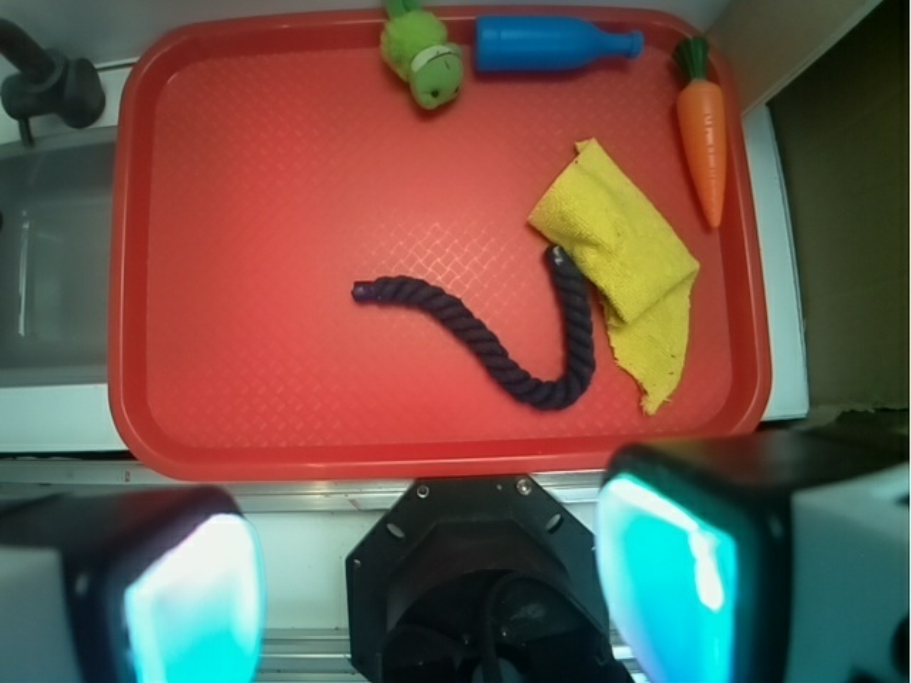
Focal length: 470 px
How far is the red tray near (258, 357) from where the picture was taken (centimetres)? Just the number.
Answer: 28.9
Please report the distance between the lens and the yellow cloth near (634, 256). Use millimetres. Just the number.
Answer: 264
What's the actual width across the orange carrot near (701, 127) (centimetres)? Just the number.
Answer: 2.6
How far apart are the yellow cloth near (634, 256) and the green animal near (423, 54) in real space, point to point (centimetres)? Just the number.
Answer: 17.3
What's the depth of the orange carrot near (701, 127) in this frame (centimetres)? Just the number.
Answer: 28.0
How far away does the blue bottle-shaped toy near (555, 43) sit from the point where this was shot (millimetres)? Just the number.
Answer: 281
